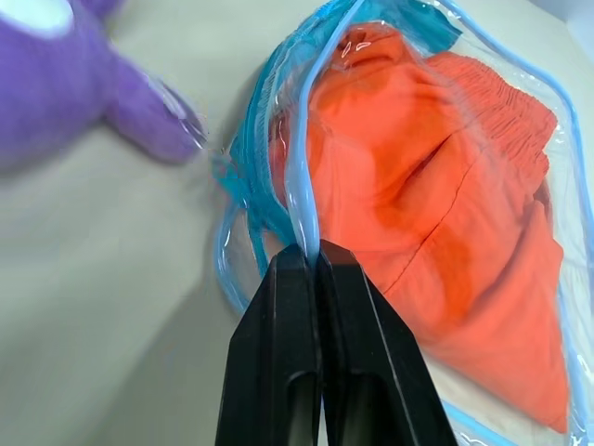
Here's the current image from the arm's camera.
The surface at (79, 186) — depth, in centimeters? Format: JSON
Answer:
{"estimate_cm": 12.1}
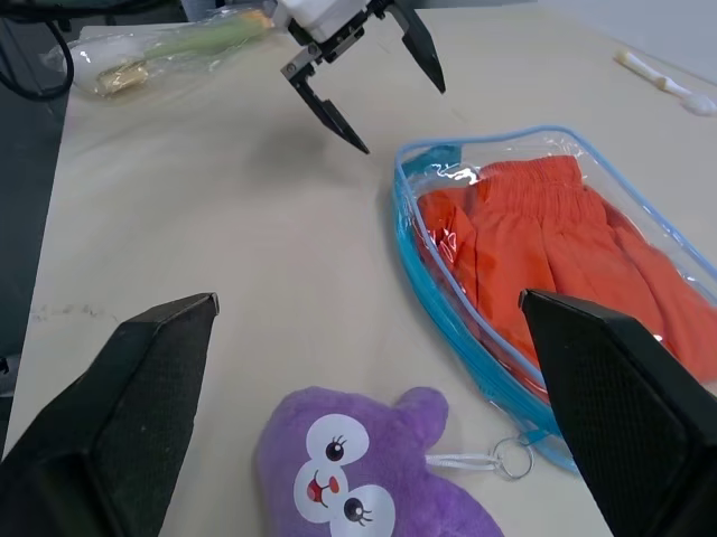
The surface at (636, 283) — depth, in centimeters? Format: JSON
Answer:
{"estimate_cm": 28.0}
